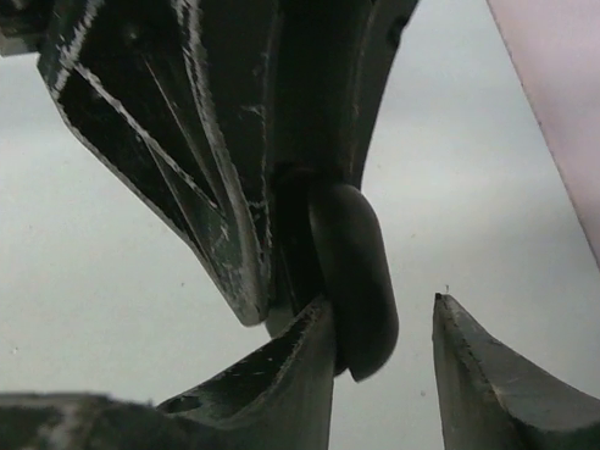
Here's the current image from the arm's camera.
Q: What's the depth to the point at (565, 4)?
A: 342 millimeters
B: 536 millimeters
C: 838 millimeters
A: B
Q: How far are the point at (195, 266) and the point at (571, 76) from each other?
A: 438 millimeters
B: 235 millimeters
A: A
Q: Please report the distance between the lens and the point at (571, 76).
A: 320 millimeters
B: 113 millimeters
C: 190 millimeters
D: 539 millimeters
A: D
Q: Tell me the distance from the viewpoint to the point at (460, 217).
A: 508 millimeters
B: 879 millimeters
C: 1520 millimeters
A: A
Q: The point at (66, 145) and the point at (565, 4): distance?
A: 982 millimeters
B: 506 millimeters
C: 1903 millimeters
A: B
Q: Which is further into the scene, the point at (195, 266) or the point at (471, 95)?
A: the point at (195, 266)
B: the point at (471, 95)
A: B
Q: Is the distance from the camera to the point at (66, 145) smaller than the distance from the camera to the point at (227, 149)?
A: No
B: Yes
A: A
Q: Checking: how far is the point at (460, 217) from the point at (227, 149)?
A: 431 millimeters
B: 259 millimeters
A: A
